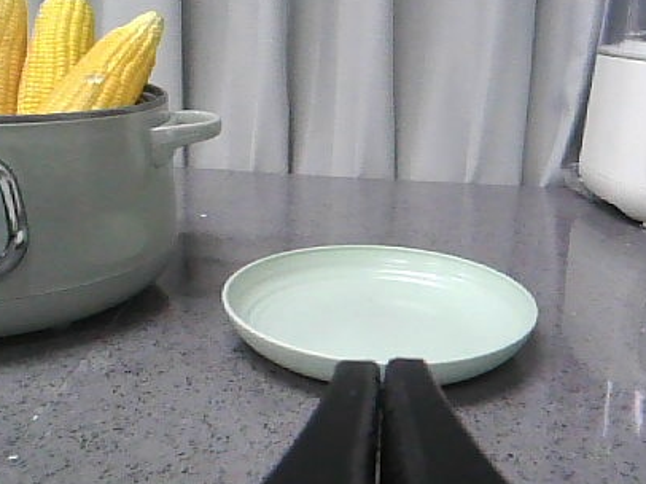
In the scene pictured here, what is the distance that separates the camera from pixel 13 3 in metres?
0.588

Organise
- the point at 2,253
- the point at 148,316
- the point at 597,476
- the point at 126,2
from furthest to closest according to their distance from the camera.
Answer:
the point at 126,2 > the point at 148,316 > the point at 2,253 > the point at 597,476

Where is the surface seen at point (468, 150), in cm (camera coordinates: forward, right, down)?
(94.0, 17.7, -11.1)

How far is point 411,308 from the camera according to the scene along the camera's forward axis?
0.533 meters

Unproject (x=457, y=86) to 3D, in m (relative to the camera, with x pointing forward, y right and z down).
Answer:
(0.923, 0.160, -0.185)

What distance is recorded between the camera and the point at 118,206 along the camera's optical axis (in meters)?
0.487

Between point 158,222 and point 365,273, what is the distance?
153 millimetres

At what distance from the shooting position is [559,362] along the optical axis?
1.575 ft

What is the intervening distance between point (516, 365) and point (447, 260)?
0.119 m

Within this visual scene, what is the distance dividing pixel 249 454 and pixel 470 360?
12.6 centimetres

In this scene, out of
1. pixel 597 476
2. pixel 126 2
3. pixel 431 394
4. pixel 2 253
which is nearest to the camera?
pixel 431 394

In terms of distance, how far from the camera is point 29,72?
1.913 feet

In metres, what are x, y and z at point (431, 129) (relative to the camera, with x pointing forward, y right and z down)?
(0.942, 0.132, -0.136)

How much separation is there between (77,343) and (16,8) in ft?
0.859

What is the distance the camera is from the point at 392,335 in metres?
0.492

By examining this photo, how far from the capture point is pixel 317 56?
93.0 cm

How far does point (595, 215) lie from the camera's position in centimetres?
81.8

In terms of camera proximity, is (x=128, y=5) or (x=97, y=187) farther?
(x=128, y=5)

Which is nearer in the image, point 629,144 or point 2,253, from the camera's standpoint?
point 2,253

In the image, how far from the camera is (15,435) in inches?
15.55

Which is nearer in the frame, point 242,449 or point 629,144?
point 242,449

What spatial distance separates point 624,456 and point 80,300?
1.031 ft

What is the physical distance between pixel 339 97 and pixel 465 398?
22.35 inches
